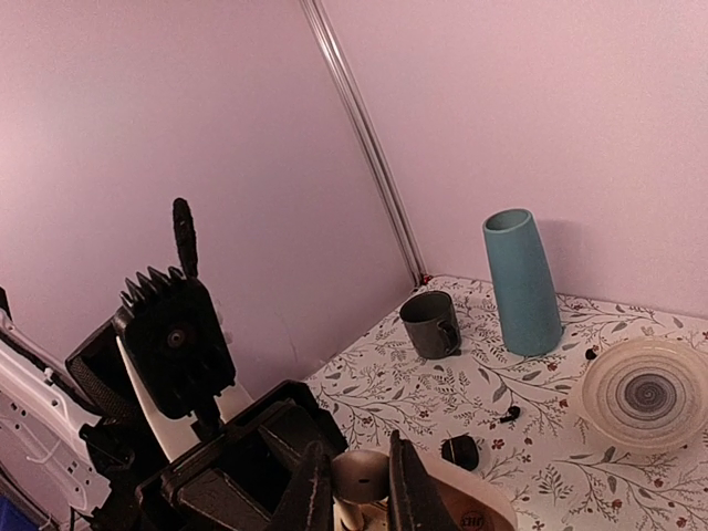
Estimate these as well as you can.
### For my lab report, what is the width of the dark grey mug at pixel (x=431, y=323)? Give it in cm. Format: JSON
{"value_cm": 8}

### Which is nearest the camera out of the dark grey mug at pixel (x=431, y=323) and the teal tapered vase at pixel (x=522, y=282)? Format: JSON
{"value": "teal tapered vase"}

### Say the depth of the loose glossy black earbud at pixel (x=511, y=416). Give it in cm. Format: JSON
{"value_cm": 44}

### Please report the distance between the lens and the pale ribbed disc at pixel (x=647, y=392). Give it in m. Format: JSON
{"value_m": 0.36}

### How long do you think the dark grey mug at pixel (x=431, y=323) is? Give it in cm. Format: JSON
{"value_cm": 12}

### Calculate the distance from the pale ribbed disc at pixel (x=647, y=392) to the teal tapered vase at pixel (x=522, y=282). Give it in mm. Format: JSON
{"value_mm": 229}

